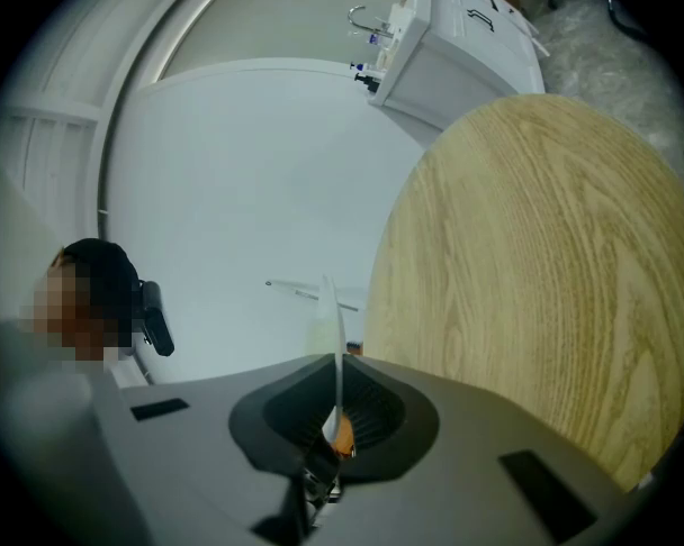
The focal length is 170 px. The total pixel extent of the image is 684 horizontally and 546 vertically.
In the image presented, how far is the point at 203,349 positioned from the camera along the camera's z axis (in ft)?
3.691

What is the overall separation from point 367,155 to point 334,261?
0.568m

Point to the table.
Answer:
[525, 271]

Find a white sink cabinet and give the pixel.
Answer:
(457, 44)

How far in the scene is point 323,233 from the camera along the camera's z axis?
2.821 feet

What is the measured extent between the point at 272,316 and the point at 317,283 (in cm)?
37.1

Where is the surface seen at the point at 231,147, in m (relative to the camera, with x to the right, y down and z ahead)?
(-0.597, -0.670, 0.696)

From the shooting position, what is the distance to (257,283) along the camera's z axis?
94.3 cm

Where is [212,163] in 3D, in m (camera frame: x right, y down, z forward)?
(-0.724, -0.607, 0.715)

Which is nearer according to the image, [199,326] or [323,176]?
[323,176]

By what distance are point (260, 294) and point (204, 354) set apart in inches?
35.53

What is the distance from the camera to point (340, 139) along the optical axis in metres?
0.709

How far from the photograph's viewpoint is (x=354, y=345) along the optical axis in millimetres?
1072

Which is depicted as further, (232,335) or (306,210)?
(232,335)

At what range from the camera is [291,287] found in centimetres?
95.2

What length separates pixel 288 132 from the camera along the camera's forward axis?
2.260 ft

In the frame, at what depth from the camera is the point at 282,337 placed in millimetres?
1060

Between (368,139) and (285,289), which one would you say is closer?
(368,139)

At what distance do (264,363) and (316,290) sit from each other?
0.758m
